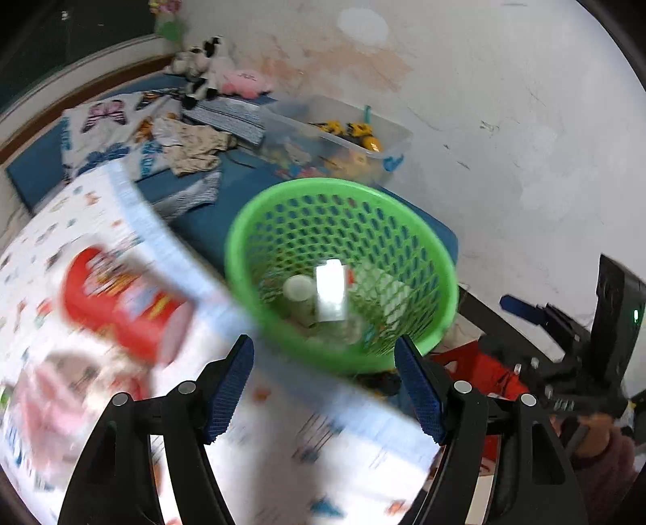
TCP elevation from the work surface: 7.9 cm
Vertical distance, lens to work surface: 20.6 cm
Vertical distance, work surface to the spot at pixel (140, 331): 5.4 cm
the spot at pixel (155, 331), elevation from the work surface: 5.3 cm
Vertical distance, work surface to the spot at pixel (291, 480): 0.0 cm
